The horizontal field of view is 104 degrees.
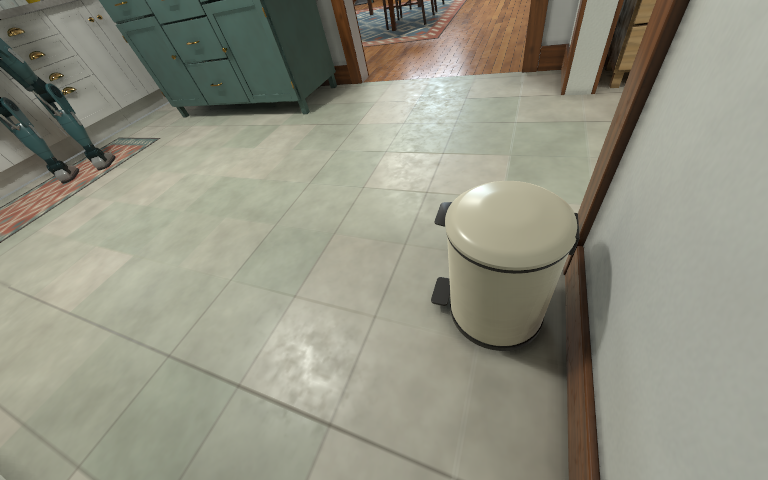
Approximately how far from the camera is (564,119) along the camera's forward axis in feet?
4.80

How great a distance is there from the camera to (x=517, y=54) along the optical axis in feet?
7.08

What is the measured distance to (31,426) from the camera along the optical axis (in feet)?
2.90

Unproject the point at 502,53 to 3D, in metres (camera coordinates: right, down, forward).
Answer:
(0.885, -1.393, 2.227)

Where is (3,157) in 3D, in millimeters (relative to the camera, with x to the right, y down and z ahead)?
(-2653, -575, 2079)

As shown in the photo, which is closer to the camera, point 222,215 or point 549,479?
point 549,479

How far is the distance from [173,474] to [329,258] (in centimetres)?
70.9

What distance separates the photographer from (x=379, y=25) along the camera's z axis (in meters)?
3.65

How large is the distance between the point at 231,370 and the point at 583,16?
203.1 cm

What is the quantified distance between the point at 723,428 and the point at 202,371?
1.08 metres

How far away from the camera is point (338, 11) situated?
2041mm

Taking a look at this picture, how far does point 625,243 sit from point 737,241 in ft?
0.88

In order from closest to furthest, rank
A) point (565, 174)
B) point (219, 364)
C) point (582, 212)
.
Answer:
point (582, 212), point (219, 364), point (565, 174)

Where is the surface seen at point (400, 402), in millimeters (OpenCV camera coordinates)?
(41, 403, 739)

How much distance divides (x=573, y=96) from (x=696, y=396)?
68.79 inches

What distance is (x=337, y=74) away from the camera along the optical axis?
7.802 feet

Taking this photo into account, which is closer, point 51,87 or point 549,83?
point 549,83

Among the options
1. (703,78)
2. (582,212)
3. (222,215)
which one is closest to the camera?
(703,78)

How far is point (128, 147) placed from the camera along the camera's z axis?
7.778ft

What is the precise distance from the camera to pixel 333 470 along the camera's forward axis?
2.199 ft

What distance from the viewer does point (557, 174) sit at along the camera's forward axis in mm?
1200

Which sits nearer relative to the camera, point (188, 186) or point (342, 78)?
point (188, 186)

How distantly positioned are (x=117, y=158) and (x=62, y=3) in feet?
3.93
